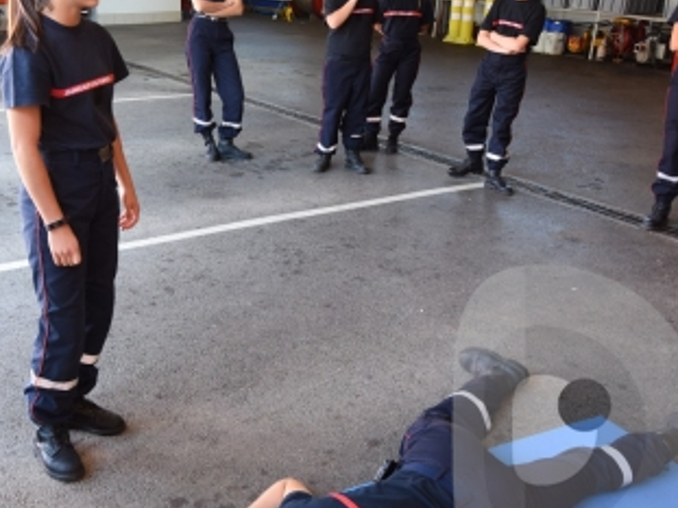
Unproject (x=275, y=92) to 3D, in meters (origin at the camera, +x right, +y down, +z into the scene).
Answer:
(-0.75, -1.87, 9.33)

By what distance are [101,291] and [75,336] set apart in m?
0.21

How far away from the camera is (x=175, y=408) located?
116 inches

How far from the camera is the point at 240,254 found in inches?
176

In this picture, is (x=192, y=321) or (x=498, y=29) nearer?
(x=192, y=321)

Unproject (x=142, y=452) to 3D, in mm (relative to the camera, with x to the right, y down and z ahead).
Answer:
(-684, 692, 2688)

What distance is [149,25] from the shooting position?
15.9 meters

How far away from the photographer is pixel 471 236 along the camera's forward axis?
16.3 feet

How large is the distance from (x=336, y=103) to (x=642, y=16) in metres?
8.26

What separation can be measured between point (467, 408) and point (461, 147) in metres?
4.72

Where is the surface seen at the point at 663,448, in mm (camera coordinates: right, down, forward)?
(1062, 644, 2724)

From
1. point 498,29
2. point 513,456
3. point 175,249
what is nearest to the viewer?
point 513,456

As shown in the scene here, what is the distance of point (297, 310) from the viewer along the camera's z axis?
382 centimetres

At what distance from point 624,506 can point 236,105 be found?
4653mm

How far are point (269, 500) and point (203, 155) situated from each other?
4.57 metres

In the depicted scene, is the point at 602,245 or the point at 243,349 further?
the point at 602,245

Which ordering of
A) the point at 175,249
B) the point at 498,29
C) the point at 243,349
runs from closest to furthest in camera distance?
the point at 243,349
the point at 175,249
the point at 498,29

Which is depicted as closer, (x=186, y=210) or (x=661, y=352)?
(x=661, y=352)

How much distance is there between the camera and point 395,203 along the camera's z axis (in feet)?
18.1

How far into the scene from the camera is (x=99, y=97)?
2.37 m

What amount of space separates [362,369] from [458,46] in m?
11.9

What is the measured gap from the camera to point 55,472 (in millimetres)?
2504

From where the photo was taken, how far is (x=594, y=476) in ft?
8.43
